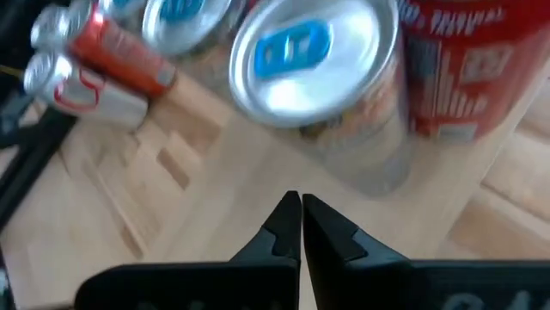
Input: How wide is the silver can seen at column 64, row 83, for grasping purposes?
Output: 56 mm
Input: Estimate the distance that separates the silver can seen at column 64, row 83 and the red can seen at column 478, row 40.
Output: 369 mm
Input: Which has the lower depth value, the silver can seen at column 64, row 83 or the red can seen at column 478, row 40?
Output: the red can
